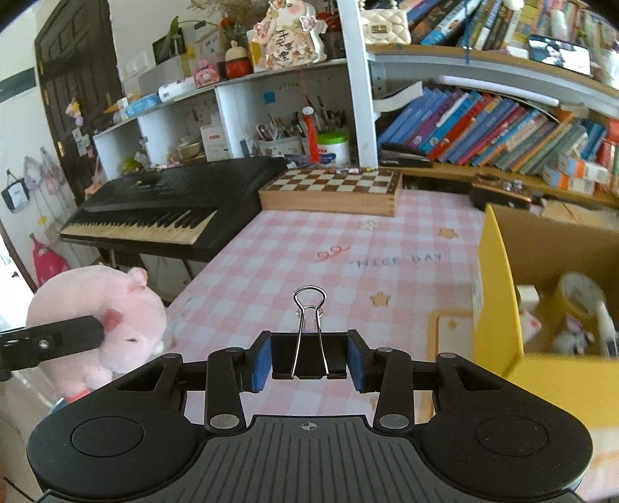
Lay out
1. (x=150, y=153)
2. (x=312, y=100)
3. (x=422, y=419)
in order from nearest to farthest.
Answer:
(x=422, y=419), (x=312, y=100), (x=150, y=153)

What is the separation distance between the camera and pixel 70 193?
167.4 cm

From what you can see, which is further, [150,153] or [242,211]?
[150,153]

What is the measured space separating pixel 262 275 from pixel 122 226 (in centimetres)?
53.9

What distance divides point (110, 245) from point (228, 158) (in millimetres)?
450

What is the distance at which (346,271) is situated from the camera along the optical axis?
412 millimetres

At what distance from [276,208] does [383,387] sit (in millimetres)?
561

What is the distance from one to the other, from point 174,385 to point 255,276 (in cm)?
36.2

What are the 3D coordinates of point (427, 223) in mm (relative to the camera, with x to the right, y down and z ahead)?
(210, -80, 488)

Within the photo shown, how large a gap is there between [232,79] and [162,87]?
0.976 ft

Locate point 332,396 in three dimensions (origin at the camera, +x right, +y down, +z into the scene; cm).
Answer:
(2.1, 12.4, 26.0)

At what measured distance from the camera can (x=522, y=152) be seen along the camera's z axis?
1.701 feet

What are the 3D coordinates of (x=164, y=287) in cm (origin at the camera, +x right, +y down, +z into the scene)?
(-76.1, 10.2, 136.2)

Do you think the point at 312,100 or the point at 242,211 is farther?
the point at 312,100

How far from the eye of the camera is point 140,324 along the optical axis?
0.136 meters

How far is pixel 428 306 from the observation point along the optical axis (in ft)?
1.094

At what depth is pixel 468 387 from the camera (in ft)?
0.237

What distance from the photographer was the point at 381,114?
61.9cm

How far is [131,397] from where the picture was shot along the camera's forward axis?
57mm

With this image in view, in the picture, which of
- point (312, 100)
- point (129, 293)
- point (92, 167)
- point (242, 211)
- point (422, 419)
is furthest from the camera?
point (92, 167)

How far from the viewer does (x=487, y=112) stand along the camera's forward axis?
0.505 metres

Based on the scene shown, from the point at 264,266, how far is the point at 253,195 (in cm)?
23.0

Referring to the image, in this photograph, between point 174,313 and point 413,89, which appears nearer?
point 174,313
